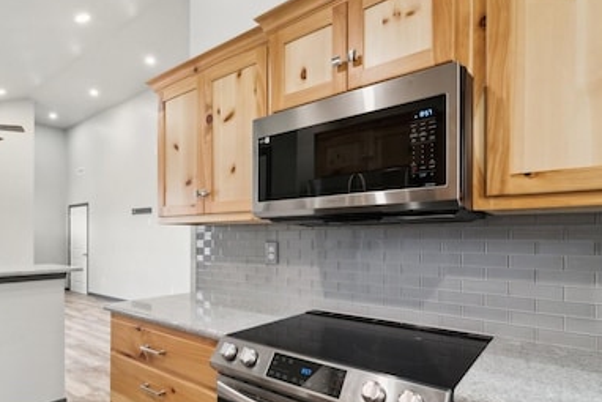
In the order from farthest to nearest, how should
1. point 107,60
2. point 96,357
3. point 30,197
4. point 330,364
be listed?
point 30,197 > point 107,60 > point 96,357 > point 330,364

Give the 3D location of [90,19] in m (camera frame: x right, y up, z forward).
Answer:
(-2.20, 1.86, 4.19)

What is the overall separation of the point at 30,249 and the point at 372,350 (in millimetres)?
7441

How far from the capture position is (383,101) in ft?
4.70

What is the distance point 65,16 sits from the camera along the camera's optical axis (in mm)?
4006

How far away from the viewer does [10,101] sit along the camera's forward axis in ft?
22.0

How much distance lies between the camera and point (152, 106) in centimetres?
669

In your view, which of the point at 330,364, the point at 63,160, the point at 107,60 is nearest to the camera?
the point at 330,364

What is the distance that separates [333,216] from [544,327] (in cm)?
82

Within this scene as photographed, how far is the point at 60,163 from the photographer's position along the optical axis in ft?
29.4

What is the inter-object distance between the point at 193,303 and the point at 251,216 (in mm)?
636

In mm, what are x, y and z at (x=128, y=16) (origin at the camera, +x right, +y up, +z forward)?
(-1824, 1903, 4267)

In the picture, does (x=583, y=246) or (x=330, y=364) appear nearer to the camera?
(x=330, y=364)

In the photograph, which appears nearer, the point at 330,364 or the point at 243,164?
the point at 330,364

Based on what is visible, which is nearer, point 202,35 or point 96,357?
point 202,35

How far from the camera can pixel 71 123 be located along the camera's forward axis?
867 cm

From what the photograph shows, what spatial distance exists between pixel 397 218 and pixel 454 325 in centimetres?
47

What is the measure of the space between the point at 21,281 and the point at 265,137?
215 centimetres

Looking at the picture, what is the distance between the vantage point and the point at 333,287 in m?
1.95

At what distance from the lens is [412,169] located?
1.35 metres

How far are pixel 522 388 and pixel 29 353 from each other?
3.00m

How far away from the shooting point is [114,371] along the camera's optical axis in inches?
77.0

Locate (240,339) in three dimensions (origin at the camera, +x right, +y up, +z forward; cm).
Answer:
(-22, -49, 137)
